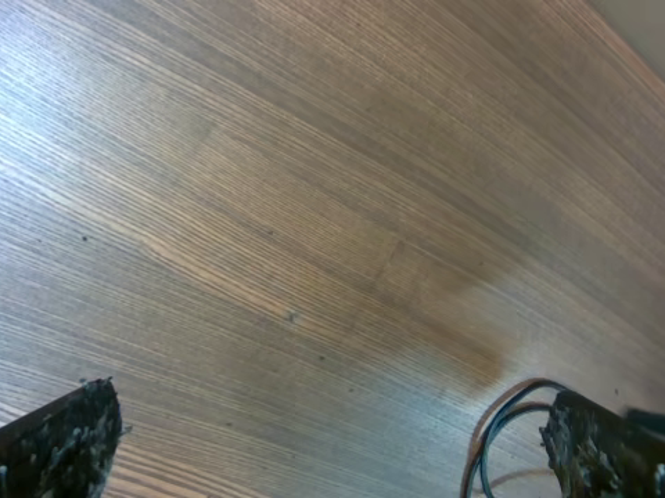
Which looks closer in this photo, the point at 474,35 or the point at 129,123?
the point at 129,123

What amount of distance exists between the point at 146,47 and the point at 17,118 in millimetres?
90

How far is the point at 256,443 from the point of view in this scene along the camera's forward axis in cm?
33.4

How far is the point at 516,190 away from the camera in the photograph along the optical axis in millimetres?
394

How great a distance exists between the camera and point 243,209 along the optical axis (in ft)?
1.052

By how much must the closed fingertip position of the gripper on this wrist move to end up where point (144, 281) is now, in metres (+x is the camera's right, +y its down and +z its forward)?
(-0.126, -0.012, 0.208)

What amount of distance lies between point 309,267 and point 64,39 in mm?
216

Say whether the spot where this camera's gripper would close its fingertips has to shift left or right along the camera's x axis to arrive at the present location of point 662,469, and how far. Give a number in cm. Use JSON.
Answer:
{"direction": "right", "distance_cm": 4.7}

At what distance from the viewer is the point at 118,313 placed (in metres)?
0.299

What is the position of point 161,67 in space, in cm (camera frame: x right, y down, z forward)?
(-11.3, -12.1, 29.8)

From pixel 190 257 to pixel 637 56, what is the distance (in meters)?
0.458

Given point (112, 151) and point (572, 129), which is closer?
point (112, 151)

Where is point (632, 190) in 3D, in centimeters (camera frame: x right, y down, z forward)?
(29.9, -5.9, 43.9)

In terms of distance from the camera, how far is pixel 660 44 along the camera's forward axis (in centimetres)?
41.7

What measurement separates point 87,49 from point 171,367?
0.215 metres

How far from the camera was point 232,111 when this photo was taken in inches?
12.38

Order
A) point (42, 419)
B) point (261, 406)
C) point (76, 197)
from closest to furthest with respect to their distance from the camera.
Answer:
point (42, 419) < point (76, 197) < point (261, 406)

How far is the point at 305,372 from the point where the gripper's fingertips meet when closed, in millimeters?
255

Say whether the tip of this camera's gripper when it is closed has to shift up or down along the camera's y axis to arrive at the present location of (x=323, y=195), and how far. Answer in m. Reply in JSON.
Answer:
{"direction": "up", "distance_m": 0.074}

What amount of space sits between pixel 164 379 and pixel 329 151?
20.1cm

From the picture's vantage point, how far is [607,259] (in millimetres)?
434

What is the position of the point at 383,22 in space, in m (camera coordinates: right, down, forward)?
(0.039, -0.175, 0.345)

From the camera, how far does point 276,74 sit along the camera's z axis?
12.68 inches

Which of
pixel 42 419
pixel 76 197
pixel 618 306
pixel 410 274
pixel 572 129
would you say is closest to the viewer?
pixel 42 419

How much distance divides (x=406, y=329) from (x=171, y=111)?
241mm

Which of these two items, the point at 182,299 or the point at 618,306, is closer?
the point at 182,299

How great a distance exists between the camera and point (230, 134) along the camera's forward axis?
12.40 inches
